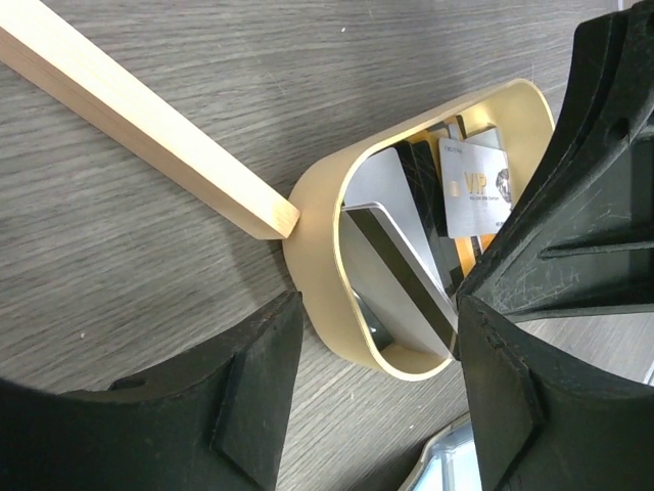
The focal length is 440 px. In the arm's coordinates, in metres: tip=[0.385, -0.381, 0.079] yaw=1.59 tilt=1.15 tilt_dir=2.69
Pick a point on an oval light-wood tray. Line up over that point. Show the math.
Oval light-wood tray: at (508, 106)
Going straight down, the gripper lands at: (351, 300)
Error right in the image ≈ 0.133 m
Error up in the image ≈ 0.112 m
Image right, in the arm's axes = (cos(yaw), sin(yaw)) = (cos(1.59), sin(1.59)) = (-0.019, 1.000)
Image up, in the arm's axes = (-sin(yaw), cos(yaw)) = (-1.000, -0.019)
Move = error right × image right + error up × image up = 0.133 × (-0.019, 1.000) + 0.112 × (-1.000, -0.019) = (-0.115, 0.131) m
New position = tip + move = (0.385, -0.381) + (-0.115, 0.131) = (0.270, -0.250) m
Distance to move = √((-0.115)² + 0.131²) = 0.174 m
Lined up already (within 0.02 m)? 0.174 ≥ 0.02, so no
